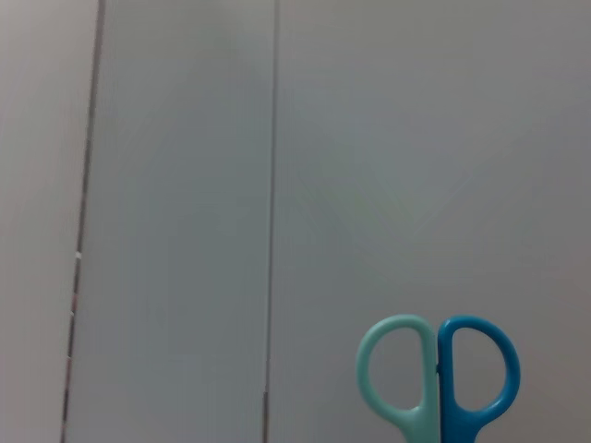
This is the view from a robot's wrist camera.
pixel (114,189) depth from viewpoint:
77 centimeters
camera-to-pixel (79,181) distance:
82 centimeters
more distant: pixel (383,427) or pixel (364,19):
pixel (364,19)
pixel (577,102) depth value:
37 centimeters
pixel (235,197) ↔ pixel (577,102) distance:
34 centimeters
